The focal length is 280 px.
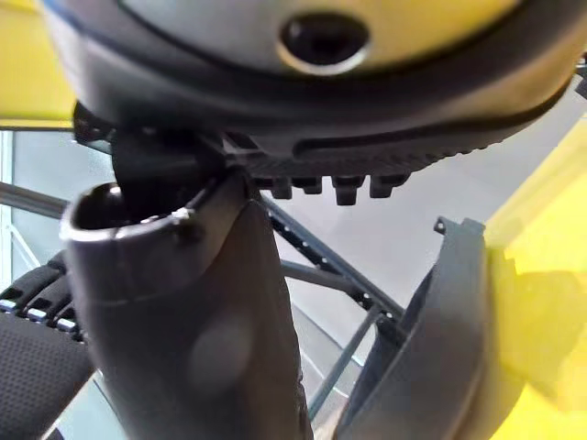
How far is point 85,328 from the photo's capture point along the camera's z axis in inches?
2.18

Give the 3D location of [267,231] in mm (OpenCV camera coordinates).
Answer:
(-9, 2, 75)

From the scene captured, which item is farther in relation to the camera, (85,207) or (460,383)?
(460,383)

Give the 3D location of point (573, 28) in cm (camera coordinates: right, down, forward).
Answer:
(4.4, -3.1, 4.3)

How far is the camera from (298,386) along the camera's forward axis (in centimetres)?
9.2

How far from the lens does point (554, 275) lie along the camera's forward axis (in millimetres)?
143

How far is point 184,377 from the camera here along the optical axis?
0.191 ft

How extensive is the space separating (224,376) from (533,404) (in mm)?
117

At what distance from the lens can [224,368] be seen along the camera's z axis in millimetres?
63

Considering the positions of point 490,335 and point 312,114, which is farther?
point 490,335

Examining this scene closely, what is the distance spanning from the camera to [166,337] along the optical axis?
55 millimetres

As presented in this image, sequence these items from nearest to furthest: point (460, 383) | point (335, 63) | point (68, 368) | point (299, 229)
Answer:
point (335, 63), point (460, 383), point (68, 368), point (299, 229)

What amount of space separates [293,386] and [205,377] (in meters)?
0.037

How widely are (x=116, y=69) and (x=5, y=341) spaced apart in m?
0.212

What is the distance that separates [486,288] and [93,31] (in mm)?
209

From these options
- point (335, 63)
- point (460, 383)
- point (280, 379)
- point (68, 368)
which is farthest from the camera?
point (68, 368)

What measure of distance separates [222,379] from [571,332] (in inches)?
5.43

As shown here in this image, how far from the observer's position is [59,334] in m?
0.184

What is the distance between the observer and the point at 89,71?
0.049 metres

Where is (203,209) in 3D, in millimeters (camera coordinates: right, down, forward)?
(-19, -3, 54)

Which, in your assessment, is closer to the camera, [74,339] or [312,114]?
[312,114]

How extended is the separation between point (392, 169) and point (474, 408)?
0.107 metres

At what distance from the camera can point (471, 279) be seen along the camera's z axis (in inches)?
6.66
